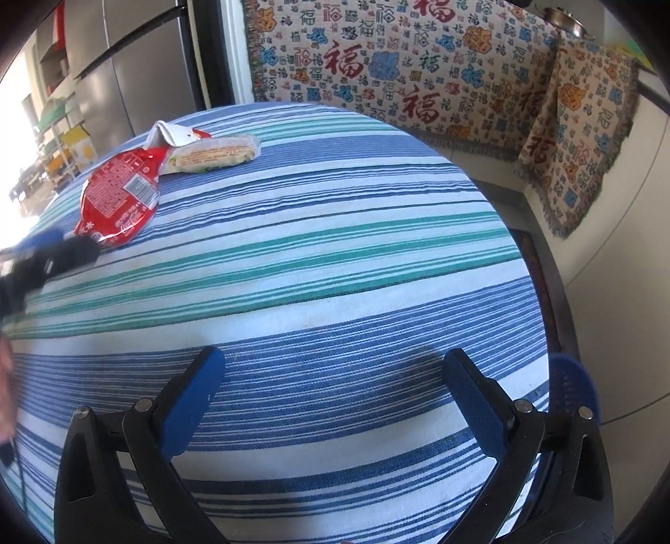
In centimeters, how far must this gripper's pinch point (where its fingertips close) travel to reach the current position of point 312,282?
3.8

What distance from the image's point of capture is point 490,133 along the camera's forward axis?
63.8 cm

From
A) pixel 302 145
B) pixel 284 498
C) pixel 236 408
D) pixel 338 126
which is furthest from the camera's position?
pixel 338 126

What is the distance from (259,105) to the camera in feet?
1.08

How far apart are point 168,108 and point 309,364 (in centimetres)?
109.5

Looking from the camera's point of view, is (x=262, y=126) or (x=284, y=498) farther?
(x=262, y=126)

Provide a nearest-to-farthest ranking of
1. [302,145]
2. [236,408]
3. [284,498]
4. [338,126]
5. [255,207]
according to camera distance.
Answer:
[284,498] → [236,408] → [255,207] → [302,145] → [338,126]

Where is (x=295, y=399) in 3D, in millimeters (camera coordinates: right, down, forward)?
(-16, 54, 106)

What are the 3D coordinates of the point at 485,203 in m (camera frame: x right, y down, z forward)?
(0.133, -0.064, 0.189)

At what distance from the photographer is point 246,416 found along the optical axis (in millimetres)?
100

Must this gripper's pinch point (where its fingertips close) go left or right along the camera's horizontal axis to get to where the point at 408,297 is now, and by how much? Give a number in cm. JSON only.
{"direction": "right", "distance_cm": 4.1}

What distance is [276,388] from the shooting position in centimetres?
10.9

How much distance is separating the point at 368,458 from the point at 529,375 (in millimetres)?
100

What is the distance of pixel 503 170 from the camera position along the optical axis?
0.74 m

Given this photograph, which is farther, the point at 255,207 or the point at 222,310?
the point at 255,207

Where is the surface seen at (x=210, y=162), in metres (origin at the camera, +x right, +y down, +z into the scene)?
(-0.106, -0.102, 0.194)

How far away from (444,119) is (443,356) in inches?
32.23

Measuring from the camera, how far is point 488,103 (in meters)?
0.55

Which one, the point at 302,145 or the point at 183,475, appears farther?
the point at 302,145

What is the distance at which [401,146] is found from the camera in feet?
0.78

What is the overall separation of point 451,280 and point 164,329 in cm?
16.8

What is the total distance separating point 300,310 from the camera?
0.13m

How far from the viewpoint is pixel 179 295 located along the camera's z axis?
13.5cm

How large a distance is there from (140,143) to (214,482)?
45.8 centimetres

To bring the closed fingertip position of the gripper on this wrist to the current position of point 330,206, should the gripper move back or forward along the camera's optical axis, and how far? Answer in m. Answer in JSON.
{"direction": "forward", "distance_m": 0.048}

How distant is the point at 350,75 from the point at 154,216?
72.5 centimetres

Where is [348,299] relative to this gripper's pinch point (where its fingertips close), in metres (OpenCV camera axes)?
(0.007, -0.025, 0.006)
